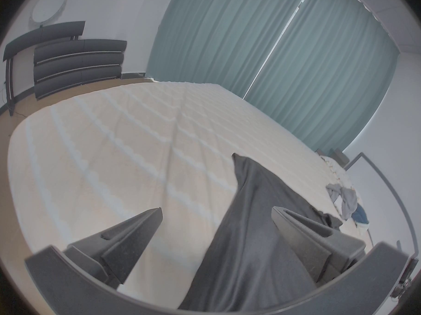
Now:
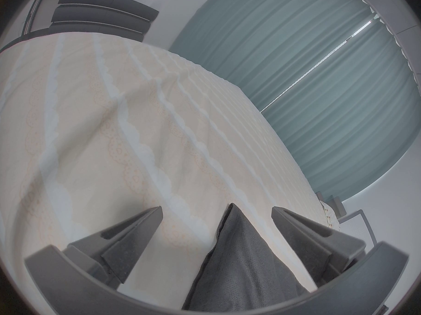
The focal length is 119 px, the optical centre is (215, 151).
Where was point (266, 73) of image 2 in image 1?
[237, 63]
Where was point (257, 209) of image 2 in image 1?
[245, 150]
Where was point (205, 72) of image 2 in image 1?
[191, 86]
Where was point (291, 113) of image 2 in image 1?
[269, 89]
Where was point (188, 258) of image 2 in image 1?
[220, 161]
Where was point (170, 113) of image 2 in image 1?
[192, 120]
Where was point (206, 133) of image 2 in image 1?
[210, 124]
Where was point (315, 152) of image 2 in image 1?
[302, 114]
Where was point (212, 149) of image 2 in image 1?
[216, 130]
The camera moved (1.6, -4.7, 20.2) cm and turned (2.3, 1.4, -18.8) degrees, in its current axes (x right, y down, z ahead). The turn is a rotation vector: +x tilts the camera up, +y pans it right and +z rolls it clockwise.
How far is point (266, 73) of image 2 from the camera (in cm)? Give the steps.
Same point in image 1: (237, 63)
Lens distortion: too large to triangulate
Estimated depth ≈ 104.8 cm
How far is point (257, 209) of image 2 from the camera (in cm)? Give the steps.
Same point in image 1: (245, 150)
Lens distortion: too large to triangulate
Estimated depth ≈ 16.2 cm
